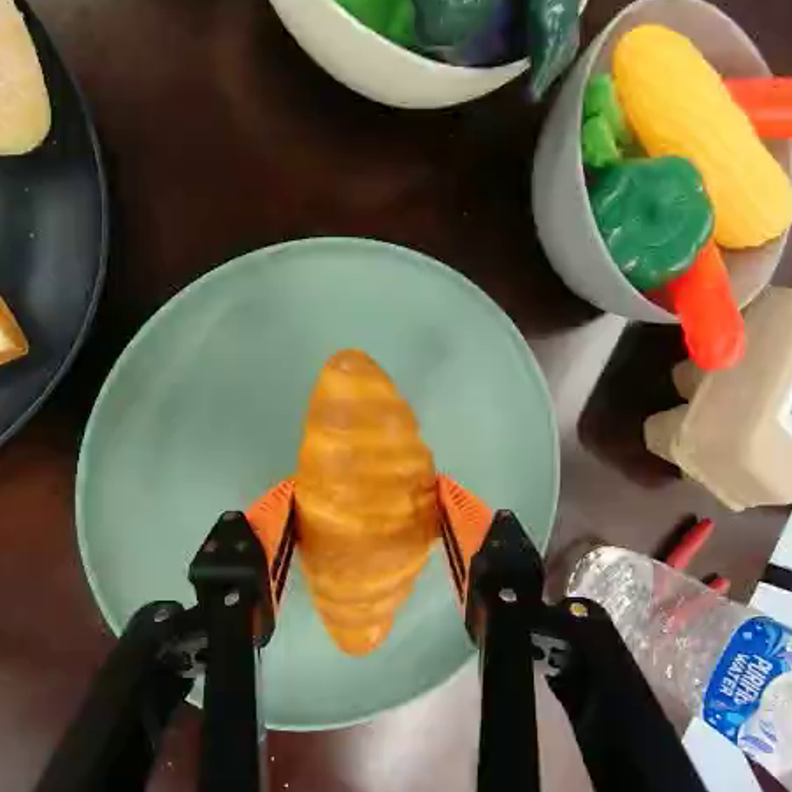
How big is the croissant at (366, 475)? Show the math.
Actual size ~ 13.4 cm
Edges: (366, 355), (366, 652)
Size in pixels = 652 - 355 = 297 px
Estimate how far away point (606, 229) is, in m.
0.207
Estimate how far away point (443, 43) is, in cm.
14.3
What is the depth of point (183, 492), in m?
0.203
